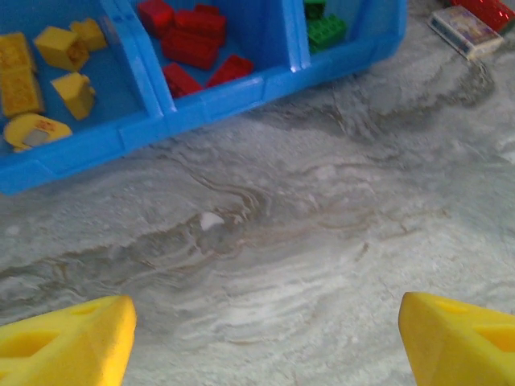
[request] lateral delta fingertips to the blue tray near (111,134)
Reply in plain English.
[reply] The side-to-side move that centers the gripper on the blue tray near (111,134) is 13.8cm to the left.
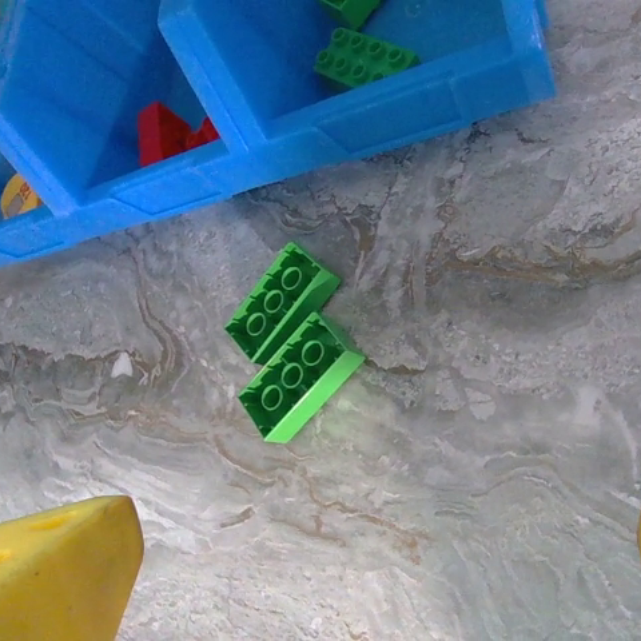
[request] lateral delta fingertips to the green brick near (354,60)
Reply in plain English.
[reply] The side-to-side move that centers the gripper on the green brick near (354,60) is 1.8cm to the left.
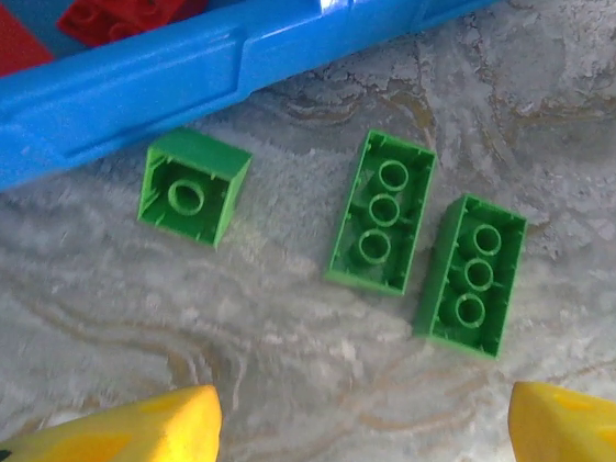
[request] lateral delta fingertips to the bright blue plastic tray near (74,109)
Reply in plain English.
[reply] The side-to-side move that centers the gripper on the bright blue plastic tray near (74,109) is 8.8cm to the left.
